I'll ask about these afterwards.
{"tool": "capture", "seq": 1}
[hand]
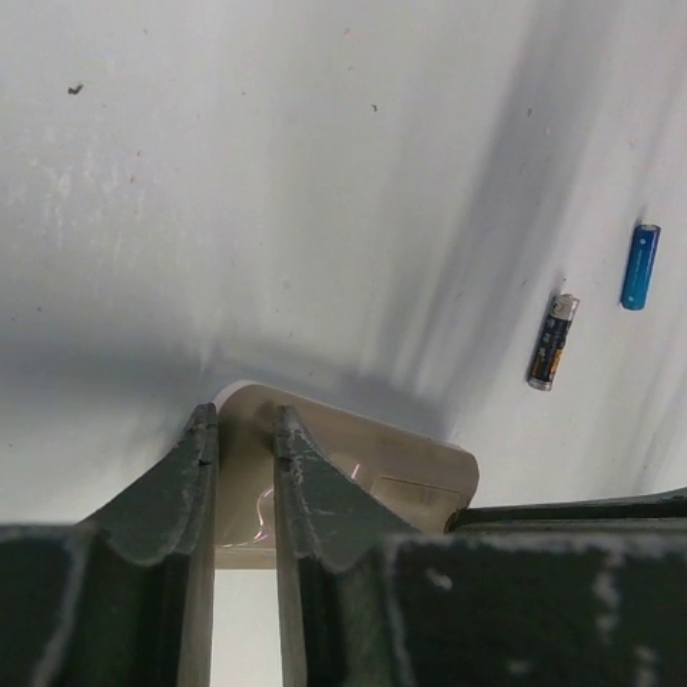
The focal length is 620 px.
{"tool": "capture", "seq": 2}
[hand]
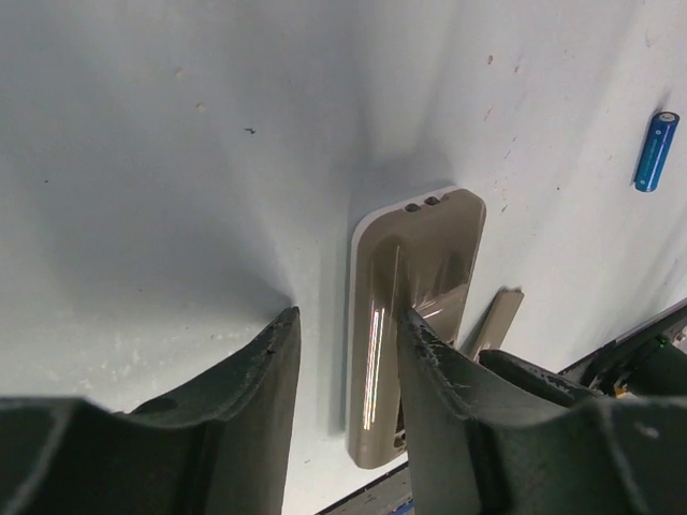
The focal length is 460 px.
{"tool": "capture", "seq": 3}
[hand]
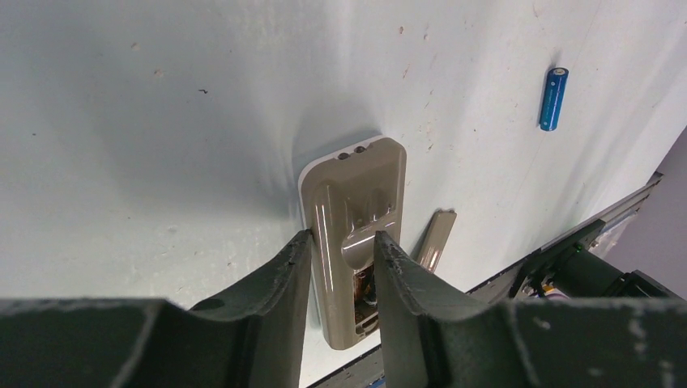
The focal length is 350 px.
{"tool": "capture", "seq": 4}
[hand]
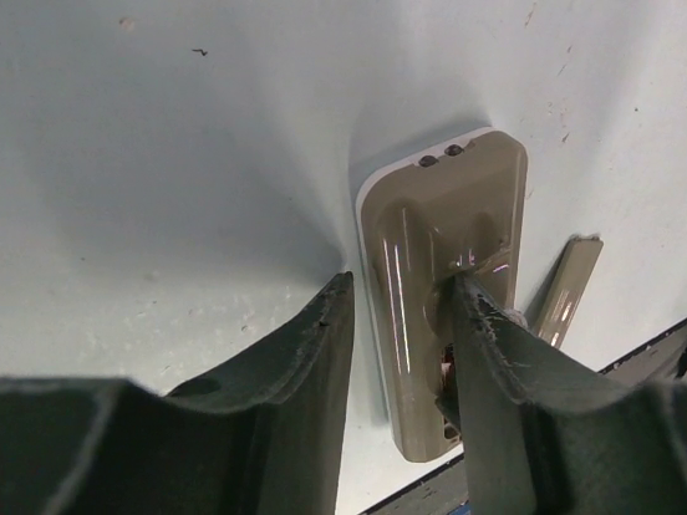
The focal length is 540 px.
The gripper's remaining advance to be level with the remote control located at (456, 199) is 0.7 centimeters.
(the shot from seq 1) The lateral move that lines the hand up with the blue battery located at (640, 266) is 19.0 centimeters to the right.
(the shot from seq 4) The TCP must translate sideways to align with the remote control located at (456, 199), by 1.3 centimeters to the right.
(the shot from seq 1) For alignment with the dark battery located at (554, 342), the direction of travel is right.
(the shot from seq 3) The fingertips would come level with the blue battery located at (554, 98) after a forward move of 10.6 centimeters.
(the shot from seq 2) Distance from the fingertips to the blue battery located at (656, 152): 18.5 centimeters.
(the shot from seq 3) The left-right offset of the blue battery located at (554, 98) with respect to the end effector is 13.4 centimeters to the right.
